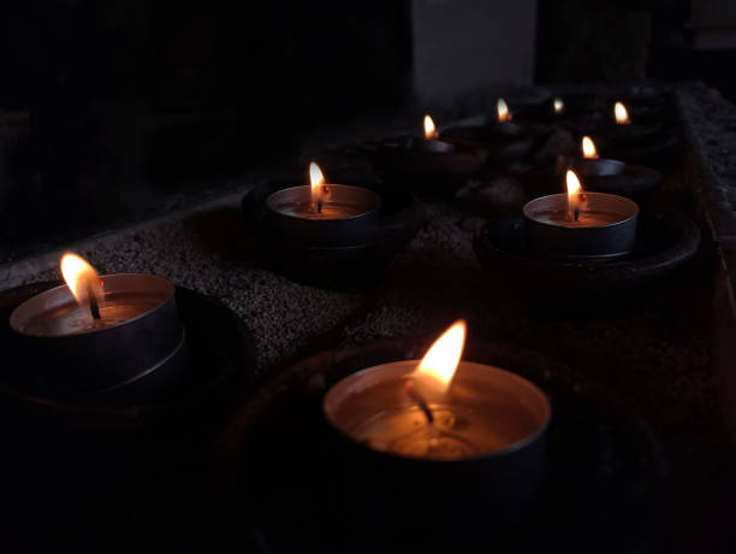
Prompt: If you stretched a string from the metal tea light casing @ (453, 478) straight to the blurred background candle @ (581, 223), how long would it be?
[a] 30.4 centimetres
[b] 15.4 centimetres
Response: [b]

Prompt: If you stretched a string from pixel (357, 475) straight to the burning candle @ (439, 407), how long would it be?
[a] 3.2 centimetres
[b] 1.3 centimetres
[c] 2.0 centimetres
[d] 0.8 centimetres
Response: [a]

Prompt: If you stretched a string from pixel (663, 270) straight to pixel (285, 402), how long would it be?
[a] 6.0 centimetres
[b] 12.0 centimetres
Response: [b]

